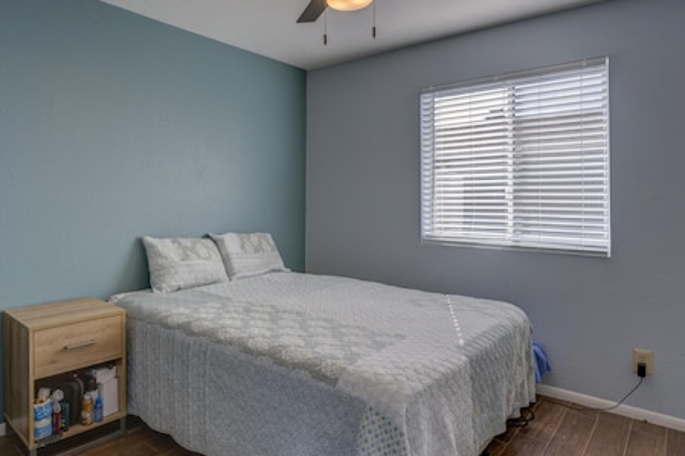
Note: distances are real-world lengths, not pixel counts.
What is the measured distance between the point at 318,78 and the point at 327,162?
31.2 inches

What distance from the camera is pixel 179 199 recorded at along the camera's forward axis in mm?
3039

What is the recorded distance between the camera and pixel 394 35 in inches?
126

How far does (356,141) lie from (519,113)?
1.30 m

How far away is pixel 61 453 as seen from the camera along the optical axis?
6.74 feet

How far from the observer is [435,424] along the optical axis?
158cm

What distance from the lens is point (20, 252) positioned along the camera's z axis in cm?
222

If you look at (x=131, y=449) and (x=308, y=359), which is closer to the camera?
(x=308, y=359)

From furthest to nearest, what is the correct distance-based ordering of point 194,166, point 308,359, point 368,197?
point 368,197 > point 194,166 > point 308,359

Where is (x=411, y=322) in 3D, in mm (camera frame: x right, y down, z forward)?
(322, 454, 2165)

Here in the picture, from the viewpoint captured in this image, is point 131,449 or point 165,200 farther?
point 165,200

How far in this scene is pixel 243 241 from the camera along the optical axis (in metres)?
3.30

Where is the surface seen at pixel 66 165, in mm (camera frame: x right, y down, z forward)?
(-1611, -365, 2396)

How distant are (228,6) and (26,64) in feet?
3.93

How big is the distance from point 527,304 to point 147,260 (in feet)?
8.35

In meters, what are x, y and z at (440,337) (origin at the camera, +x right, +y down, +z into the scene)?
(0.41, 0.47, 1.96)

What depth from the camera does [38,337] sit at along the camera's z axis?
1924mm

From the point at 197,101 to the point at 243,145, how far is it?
1.74ft

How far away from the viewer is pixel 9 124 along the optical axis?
2159mm

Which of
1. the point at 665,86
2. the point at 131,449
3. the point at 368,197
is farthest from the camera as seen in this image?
the point at 368,197

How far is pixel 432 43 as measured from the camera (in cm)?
333

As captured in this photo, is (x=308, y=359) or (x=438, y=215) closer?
(x=308, y=359)

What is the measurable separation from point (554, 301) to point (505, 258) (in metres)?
0.39
